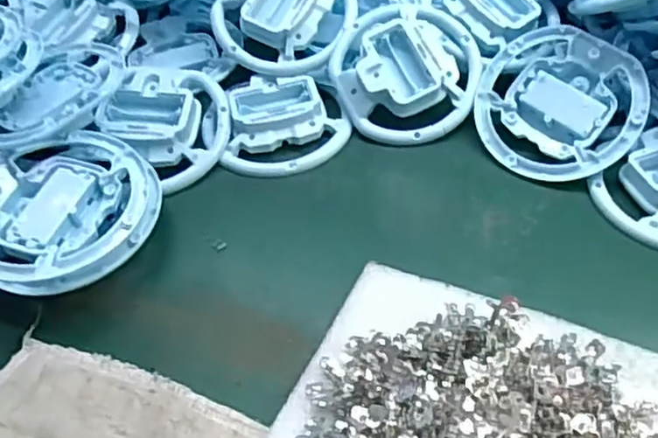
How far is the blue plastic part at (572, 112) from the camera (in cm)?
43.9
